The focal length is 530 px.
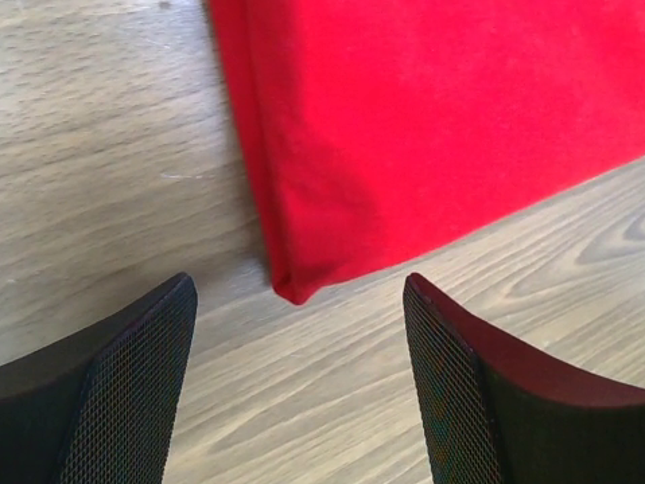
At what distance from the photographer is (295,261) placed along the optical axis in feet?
0.55

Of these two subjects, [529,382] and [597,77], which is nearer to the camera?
[529,382]

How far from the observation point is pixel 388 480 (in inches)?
9.71

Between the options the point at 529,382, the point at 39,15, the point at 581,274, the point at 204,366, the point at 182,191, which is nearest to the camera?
the point at 529,382

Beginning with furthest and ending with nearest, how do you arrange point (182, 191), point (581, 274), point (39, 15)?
1. point (581, 274)
2. point (182, 191)
3. point (39, 15)

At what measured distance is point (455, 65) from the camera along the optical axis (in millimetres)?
164

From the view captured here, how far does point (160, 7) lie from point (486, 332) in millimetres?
114

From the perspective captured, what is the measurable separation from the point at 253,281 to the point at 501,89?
0.345 feet

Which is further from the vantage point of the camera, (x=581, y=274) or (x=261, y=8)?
(x=581, y=274)

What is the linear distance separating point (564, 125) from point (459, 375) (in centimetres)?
13.6

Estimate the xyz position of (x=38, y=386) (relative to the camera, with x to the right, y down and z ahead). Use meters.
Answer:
(-0.039, 0.020, 0.073)

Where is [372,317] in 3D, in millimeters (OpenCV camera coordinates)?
(19, 30, 208)

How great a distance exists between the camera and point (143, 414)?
0.11 m

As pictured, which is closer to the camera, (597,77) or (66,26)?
(66,26)

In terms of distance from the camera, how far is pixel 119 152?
144 mm

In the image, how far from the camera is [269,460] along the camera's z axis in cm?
20.8

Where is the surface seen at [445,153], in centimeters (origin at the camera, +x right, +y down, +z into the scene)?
(4.0, -2.9, 17.3)

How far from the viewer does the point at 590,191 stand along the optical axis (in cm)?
24.6

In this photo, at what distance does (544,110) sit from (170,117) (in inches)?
5.07

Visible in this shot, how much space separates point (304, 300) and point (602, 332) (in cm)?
20.0

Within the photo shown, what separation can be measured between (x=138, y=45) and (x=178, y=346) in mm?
79

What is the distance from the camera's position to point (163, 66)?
141 mm

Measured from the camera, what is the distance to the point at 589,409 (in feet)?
0.16
